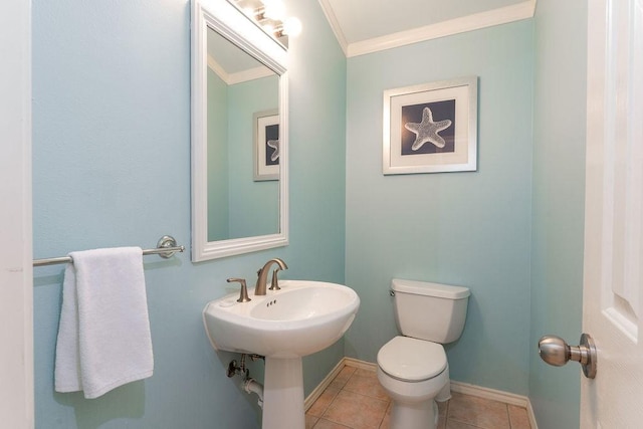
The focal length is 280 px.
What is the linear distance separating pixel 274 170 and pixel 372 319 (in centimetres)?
133

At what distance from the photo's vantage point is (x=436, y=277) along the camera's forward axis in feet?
6.16

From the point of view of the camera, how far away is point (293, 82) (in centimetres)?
158

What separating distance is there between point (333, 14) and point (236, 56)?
101cm

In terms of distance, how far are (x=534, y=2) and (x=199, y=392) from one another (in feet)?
8.42

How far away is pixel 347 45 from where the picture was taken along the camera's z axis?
6.91 feet

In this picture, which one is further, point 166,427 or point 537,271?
point 537,271

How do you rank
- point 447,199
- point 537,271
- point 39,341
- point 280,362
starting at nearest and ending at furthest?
point 39,341
point 280,362
point 537,271
point 447,199

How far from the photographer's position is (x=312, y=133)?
176 cm

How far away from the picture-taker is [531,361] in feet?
5.33

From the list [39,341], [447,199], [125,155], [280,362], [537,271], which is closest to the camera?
[39,341]

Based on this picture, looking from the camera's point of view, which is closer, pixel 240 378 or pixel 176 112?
pixel 176 112

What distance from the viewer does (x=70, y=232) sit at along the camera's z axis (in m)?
0.71

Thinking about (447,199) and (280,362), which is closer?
(280,362)

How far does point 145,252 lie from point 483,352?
78.0 inches

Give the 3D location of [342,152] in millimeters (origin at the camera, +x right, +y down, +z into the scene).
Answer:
(153, -464, 2107)

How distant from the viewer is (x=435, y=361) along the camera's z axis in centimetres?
142

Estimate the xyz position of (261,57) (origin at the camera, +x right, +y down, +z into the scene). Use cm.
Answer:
(-28, -74, 133)

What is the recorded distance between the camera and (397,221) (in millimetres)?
1991

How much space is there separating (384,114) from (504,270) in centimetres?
129

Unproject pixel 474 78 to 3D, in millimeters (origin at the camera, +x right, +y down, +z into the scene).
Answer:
(961, -850, 1773)

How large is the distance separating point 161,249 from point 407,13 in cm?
197

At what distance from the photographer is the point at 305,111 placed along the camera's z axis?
1.69 m
